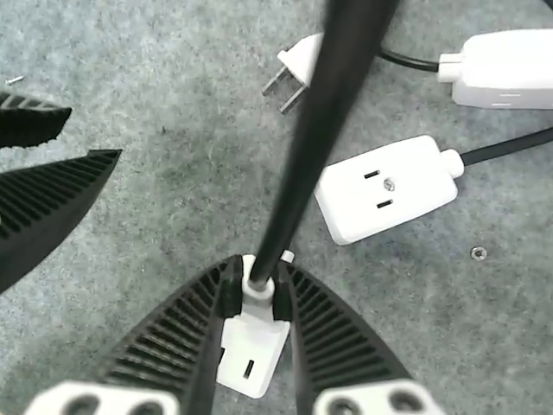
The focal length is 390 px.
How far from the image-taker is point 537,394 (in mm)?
157

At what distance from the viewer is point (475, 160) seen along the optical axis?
0.167 metres

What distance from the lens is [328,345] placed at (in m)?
0.092

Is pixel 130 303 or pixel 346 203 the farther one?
pixel 130 303

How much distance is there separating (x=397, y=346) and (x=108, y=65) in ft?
0.633

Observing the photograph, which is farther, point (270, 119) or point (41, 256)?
point (270, 119)

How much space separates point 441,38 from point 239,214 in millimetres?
122

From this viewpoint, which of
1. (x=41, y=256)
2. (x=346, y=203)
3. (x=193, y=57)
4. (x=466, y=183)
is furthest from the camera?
(x=193, y=57)

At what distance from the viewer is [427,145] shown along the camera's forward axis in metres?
0.149

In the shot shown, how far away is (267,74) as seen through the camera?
0.191m

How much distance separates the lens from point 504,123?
170 mm

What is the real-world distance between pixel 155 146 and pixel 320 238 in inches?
3.61

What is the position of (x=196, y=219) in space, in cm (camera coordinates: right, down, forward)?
(-3.6, 0.7, 18.3)

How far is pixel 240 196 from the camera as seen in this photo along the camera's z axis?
0.184 meters

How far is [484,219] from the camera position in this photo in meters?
0.167

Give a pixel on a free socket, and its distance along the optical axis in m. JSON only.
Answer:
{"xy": [389, 186], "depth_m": 0.149}

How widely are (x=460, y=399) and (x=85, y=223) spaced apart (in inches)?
7.15

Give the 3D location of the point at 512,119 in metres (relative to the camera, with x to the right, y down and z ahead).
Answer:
(0.103, -0.036, 0.169)
